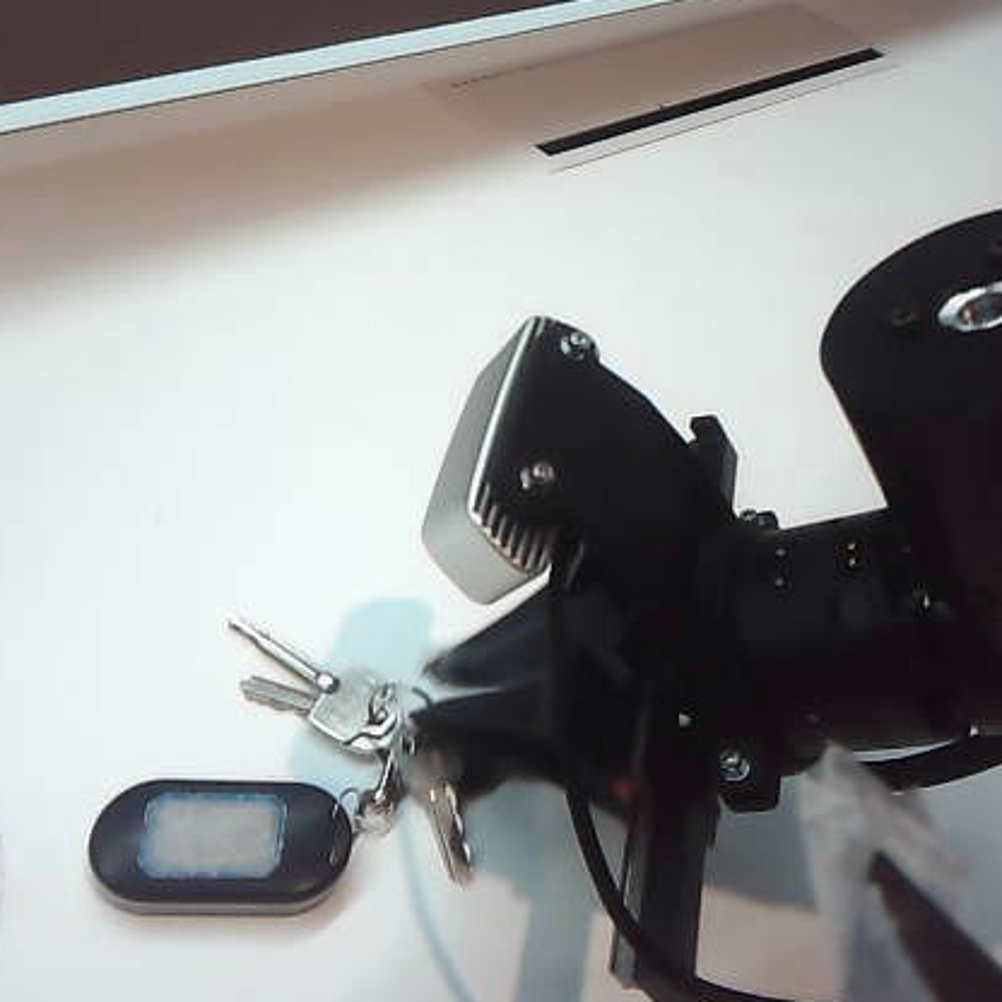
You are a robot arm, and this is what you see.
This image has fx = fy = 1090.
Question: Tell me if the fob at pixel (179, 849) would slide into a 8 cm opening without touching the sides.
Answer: yep

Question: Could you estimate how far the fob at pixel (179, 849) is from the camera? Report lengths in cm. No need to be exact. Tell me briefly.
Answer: 29 cm, roughly.

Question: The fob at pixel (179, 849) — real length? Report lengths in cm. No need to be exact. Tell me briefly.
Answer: Roughly 7 cm.

